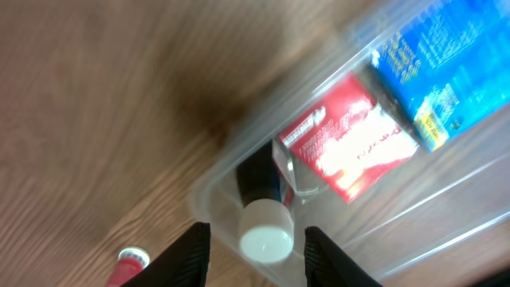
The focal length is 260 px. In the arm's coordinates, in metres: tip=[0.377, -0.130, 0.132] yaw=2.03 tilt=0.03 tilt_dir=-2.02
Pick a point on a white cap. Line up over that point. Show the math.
White cap: at (266, 224)
Spot straight below the gripper: (257, 114)
Gap right in the image ≈ 0.006 m
Gap up in the image ≈ -0.021 m
Image right, in the arm's axes = (cos(yaw), sin(yaw)) = (cos(2.03), sin(2.03)) = (-0.443, 0.896)
Image up, in the arm's axes = (-sin(yaw), cos(yaw)) = (-0.896, -0.443)
Move = gap right × image right + gap up × image up = 0.006 × (-0.443, 0.896) + (-0.021) × (-0.896, -0.443) = (0.016, 0.015) m
Target = tip + move = (0.377, -0.130) + (0.016, 0.015) = (0.393, -0.115) m
Distance to move = √(0.016² + 0.015²) = 0.022 m
Lined up already (within 0.02 m)? 0.022 ≥ 0.02, so no
